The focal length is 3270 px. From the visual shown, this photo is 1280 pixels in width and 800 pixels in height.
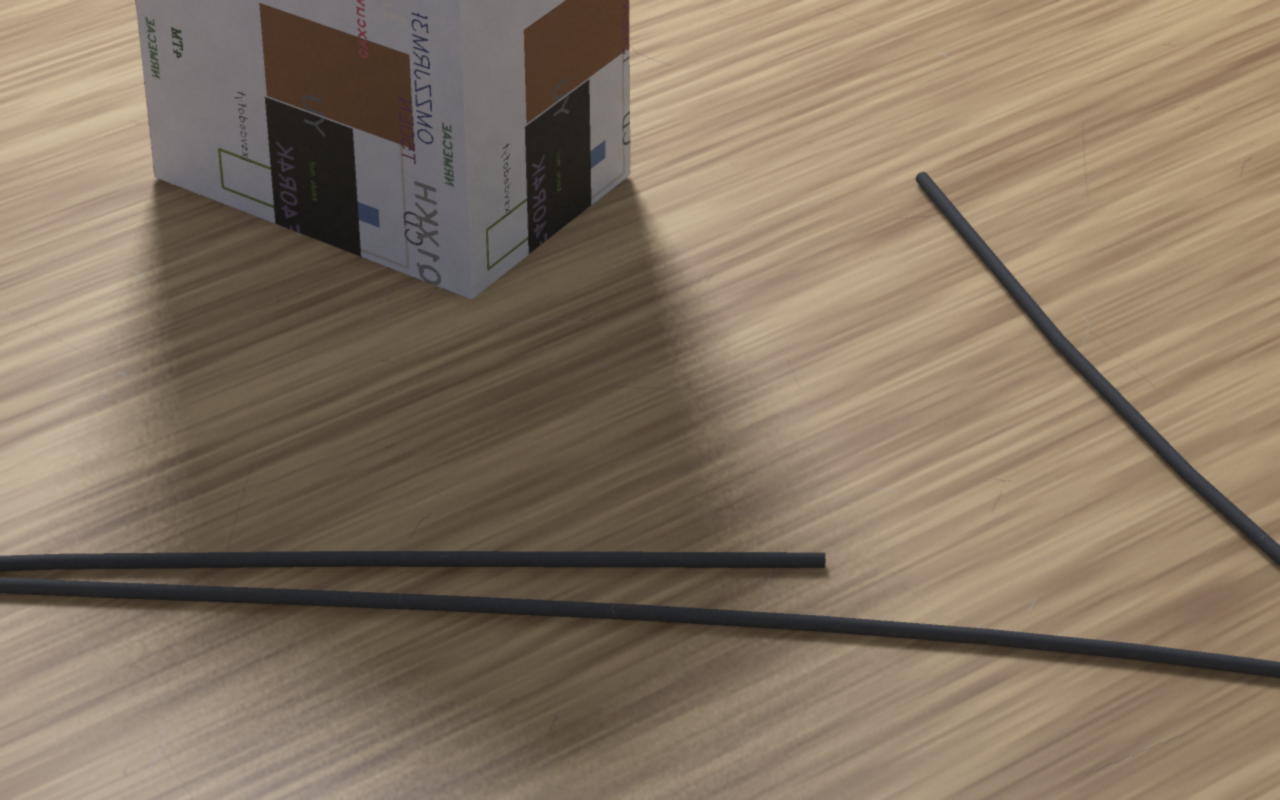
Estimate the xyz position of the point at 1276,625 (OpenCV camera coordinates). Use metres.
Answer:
(0.119, 0.042, 0.611)

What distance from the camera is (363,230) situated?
2.324 feet

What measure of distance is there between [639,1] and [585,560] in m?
0.224

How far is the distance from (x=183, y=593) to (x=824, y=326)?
6.10 inches

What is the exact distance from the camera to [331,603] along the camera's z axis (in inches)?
24.23

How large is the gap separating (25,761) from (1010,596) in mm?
185

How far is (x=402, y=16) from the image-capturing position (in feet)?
2.193

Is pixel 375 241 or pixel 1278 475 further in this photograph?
pixel 375 241

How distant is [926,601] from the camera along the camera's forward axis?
2.026 ft

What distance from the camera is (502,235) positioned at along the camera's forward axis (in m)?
0.701

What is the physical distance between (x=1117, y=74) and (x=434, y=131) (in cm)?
18.5

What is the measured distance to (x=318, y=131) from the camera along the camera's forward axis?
0.701 meters

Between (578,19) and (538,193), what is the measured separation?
0.128 feet

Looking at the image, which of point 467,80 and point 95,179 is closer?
point 467,80

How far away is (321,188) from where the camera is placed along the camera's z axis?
70.9 cm

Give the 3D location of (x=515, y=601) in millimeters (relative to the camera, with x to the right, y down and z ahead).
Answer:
(-23, 38, 613)

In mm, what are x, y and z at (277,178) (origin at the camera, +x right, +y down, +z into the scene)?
(-79, -49, 716)

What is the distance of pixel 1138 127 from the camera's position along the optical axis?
0.757 metres

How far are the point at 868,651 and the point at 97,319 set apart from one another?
0.631 feet

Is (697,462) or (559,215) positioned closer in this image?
(697,462)

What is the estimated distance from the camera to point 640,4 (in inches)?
31.72
